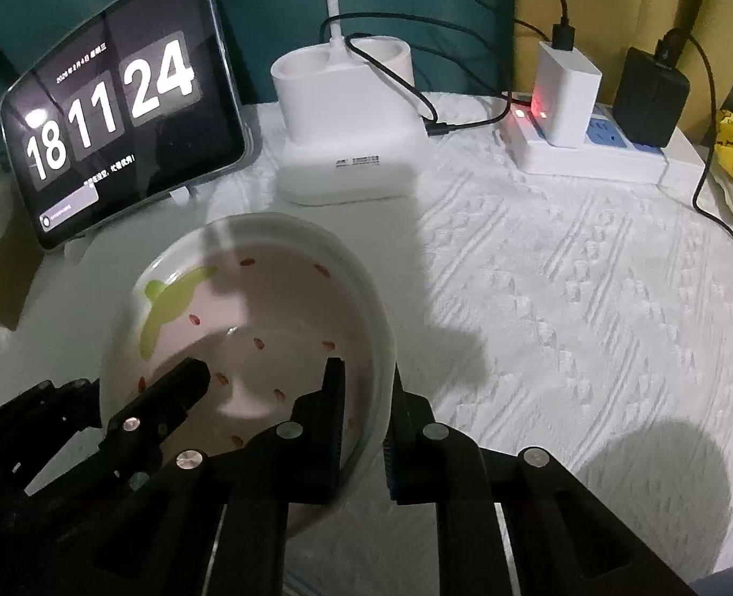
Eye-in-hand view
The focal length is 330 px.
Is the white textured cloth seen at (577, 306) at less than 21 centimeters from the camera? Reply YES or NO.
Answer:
YES
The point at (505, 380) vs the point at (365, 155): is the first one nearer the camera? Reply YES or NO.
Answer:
YES
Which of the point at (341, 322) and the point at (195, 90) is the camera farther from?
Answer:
point at (195, 90)
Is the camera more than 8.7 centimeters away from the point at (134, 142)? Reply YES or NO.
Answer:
YES
